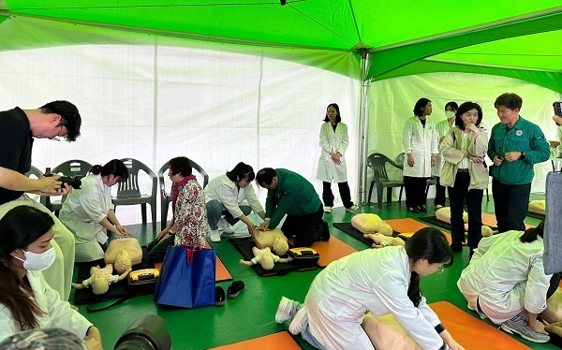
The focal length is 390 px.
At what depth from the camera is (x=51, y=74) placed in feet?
13.7

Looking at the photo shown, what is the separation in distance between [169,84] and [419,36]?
122 inches

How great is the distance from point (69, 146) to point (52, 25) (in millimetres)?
1284

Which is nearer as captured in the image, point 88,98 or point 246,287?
point 246,287

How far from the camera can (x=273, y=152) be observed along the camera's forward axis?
539cm

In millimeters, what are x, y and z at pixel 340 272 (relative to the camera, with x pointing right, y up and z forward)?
(312, -513, 2045)

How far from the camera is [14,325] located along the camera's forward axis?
1242 millimetres

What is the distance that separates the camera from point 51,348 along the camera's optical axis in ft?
1.79

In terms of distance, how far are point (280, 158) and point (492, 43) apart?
10.5 ft

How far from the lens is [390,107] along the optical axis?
612cm

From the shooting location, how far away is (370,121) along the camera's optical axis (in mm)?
5992

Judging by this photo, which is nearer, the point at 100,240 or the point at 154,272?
the point at 154,272

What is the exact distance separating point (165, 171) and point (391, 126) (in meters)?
3.52

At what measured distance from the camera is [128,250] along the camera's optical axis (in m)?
3.33

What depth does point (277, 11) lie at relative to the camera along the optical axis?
4203 mm

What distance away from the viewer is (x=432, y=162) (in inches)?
226

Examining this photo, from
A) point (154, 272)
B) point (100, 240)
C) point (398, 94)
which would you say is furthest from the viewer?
point (398, 94)

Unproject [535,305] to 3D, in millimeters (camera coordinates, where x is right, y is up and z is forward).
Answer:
(1498, -770, 2299)

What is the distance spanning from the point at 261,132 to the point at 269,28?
134cm

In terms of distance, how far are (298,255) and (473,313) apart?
4.75 feet

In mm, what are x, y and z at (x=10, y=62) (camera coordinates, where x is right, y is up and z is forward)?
(-2755, 1151, 3979)

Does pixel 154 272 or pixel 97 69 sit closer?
pixel 154 272

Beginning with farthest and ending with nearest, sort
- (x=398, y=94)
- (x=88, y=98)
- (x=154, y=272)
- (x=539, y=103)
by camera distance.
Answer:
1. (x=539, y=103)
2. (x=398, y=94)
3. (x=88, y=98)
4. (x=154, y=272)
